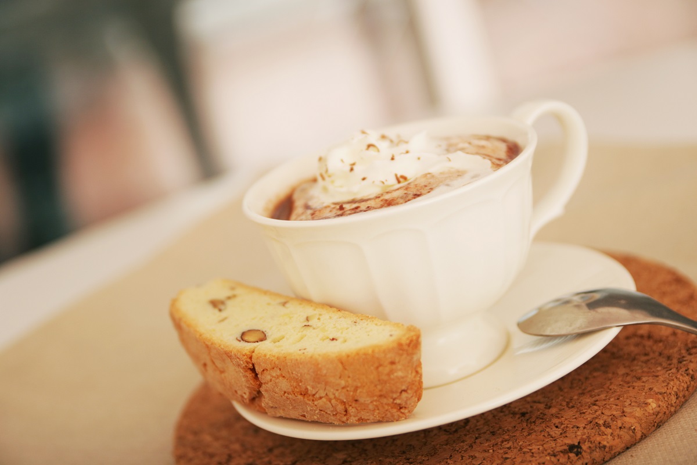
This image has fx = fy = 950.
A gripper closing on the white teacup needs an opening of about 10.2 cm.
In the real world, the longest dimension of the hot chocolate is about 8.9 cm.
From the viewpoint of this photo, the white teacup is 30.0 cm away.
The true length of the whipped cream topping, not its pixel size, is 6.0 cm.
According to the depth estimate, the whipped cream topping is 32.5 cm from the camera.
